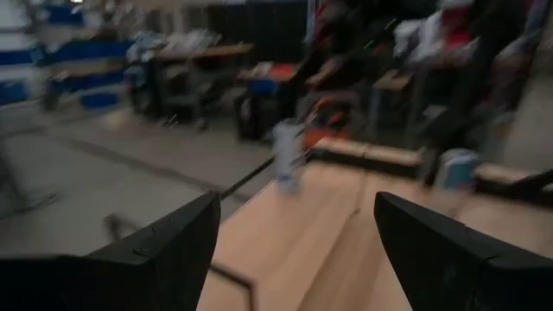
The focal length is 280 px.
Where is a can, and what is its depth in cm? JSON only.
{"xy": [287, 130], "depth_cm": 53.9}
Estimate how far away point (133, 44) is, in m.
4.10
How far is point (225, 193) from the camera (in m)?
2.35
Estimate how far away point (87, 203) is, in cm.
221.2
